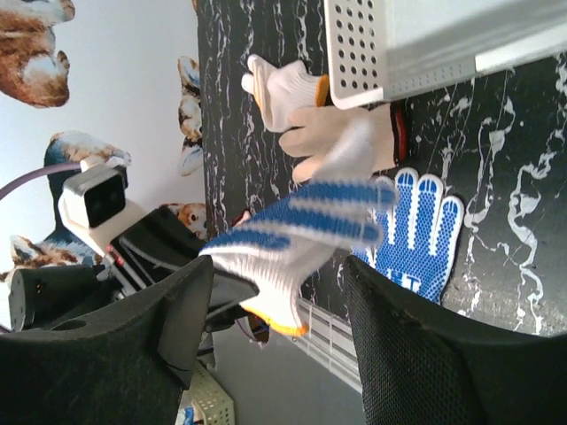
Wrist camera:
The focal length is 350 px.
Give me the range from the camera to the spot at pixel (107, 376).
2.4 inches

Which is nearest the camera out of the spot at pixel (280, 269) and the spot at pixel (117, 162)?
the spot at pixel (280, 269)

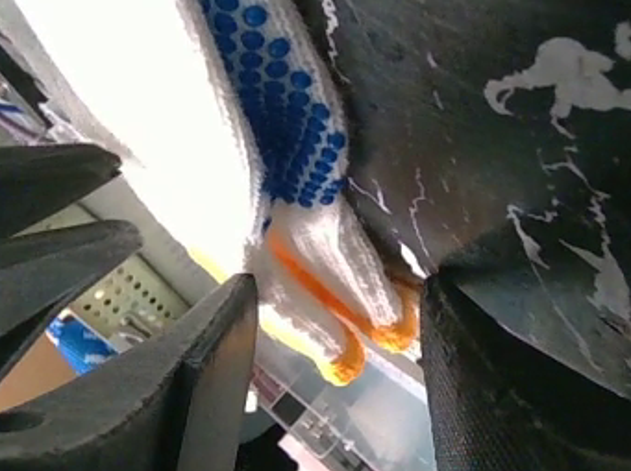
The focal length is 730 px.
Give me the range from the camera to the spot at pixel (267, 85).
4.3 inches

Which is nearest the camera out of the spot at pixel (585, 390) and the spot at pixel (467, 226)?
the spot at pixel (585, 390)

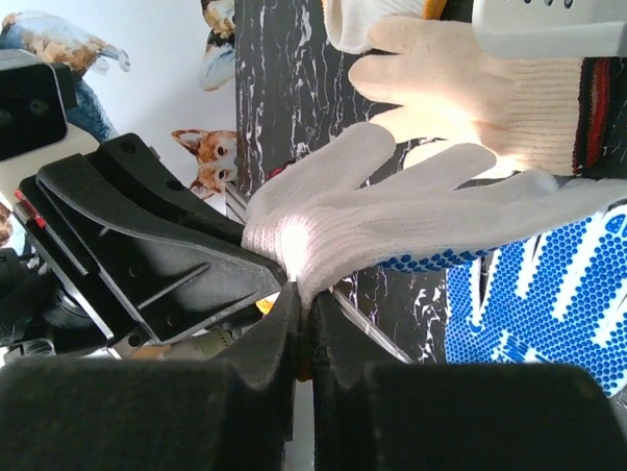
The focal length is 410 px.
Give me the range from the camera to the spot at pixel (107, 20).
24.3 inches

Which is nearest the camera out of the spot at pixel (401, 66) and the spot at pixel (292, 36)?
the spot at pixel (401, 66)

